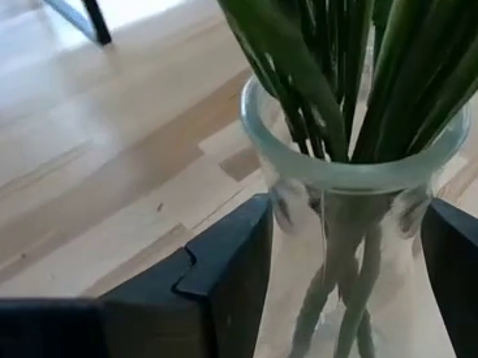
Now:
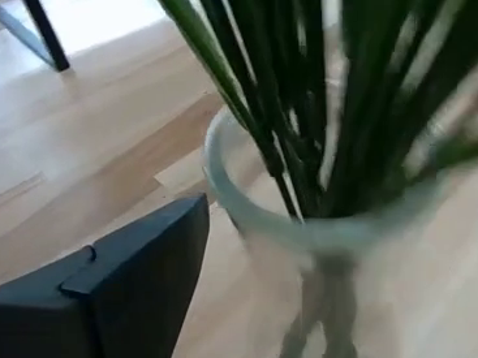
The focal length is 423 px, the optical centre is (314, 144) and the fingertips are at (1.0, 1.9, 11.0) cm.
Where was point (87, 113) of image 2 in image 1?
[131, 85]
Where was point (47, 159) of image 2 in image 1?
[95, 127]
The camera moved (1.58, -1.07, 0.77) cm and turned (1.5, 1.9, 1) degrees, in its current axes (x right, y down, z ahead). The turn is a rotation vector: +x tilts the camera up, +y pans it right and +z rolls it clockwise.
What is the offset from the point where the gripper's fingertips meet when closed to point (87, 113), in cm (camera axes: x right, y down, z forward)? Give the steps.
Same point in image 1: (131, 85)
Lens distortion: small
Corrected for the turn = (131, 85) rotated by (-1.5, -1.9, -1) degrees = (114, 99)
Parallax in x = 114 - 87 = 27 px
Pixels from centre = 114 - 314 = -200 px
Depth = (focal length * move right - pixels from centre * move ahead) / parallax = (423 * 1.58 - (-200) * 0.77) / 27 = (668.34 - (-154)) / 27 = 822.34 / 27 = 30.5 cm
Right of the camera = (x - centre x) * depth / focal length = (87 - 314) * 30.5 / 423 = -16.4 cm
Down from the camera = (y - centre y) * depth / focal length = (113 - 144) * 30.5 / 423 = -2.2 cm
Offset = (right, down, depth) - fingertips = (-16.4, -2.2, 30.5) - (1.0, 1.9, 11.0) = (-17.4, -4.1, 19.5) cm
If I closed now, would that point be between the fingertips? no
